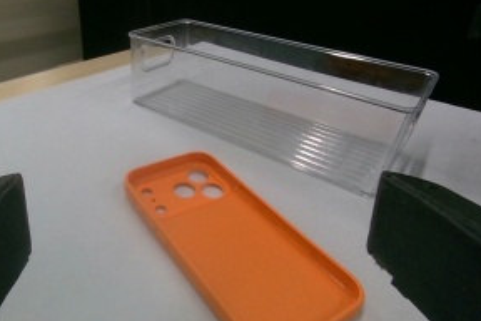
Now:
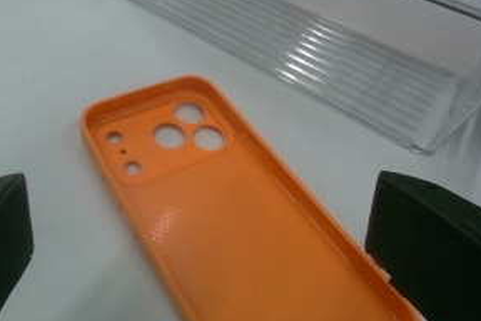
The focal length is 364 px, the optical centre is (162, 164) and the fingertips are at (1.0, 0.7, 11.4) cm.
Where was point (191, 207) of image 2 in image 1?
[203, 231]
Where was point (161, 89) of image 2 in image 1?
[178, 160]
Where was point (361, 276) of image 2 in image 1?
[325, 268]
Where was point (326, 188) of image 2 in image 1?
[298, 219]
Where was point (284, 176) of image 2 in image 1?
[266, 210]
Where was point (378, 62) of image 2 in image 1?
[332, 141]
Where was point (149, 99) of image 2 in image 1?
[170, 167]
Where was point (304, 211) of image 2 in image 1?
[283, 231]
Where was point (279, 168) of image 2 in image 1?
[262, 205]
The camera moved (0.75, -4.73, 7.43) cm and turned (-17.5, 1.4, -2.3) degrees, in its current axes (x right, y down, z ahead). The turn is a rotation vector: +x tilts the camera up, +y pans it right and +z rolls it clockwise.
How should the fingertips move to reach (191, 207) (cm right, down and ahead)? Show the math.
In image 1: (203, 231)
Lens distortion: small
Without the rotation = (203, 231) rotated by (17.5, -1.4, 2.3) degrees = (193, 120)
Parallax in y = 120 − 207 = -87 px
Pixels from centre = 120 − 164 = -44 px
Depth = (focal length × move down − pixels from centre × move ahead) / parallax = (364 × (-4.73) − (-44) × 7.43) / (-87) = (-1721.72 − (-326.92)) / (-87) = -1394.8 / (-87) = 16.0 cm
Right of the camera = (x − centre x) × depth / focal length = (191 − 162) × 16.0 / 364 = 1.3 cm
Down from the camera = (y − centre y) × depth / focal length = (207 − 164) × 16.0 / 364 = 1.9 cm
Offset = (right, down, depth) − fingertips = (1.3, 1.9, 16.0) − (1.0, 0.7, 11.4) = (0.3, 1.2, 4.6) cm
Between the fingers? no
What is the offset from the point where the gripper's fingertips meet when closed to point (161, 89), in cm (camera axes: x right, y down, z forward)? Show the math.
In image 1: (178, 160)
Lens distortion: small
Without the rotation = (178, 160) rotated by (17.5, -1.4, 2.3) degrees = (172, 45)
Parallax in y = 45 − 89 = -44 px
Pixels from centre = 45 − 164 = -119 px
Depth = (focal length × move down − pixels from centre × move ahead) / parallax = (364 × (-4.73) − (-119) × 7.43) / (-44) = (-1721.72 − (-884.17)) / (-44) = -837.55 / (-44) = 19.0 cm
Right of the camera = (x − centre x) × depth / focal length = (161 − 162) × 19.0 / 364 = -0.1 cm
Down from the camera = (y − centre y) × depth / focal length = (89 − 164) × 19.0 / 364 = -3.9 cm
Offset = (right, down, depth) − fingertips = (-0.1, -3.9, 19.0) − (1.0, 0.7, 11.4) = (-1.1, -4.6, 7.6) cm
Between the fingers? no
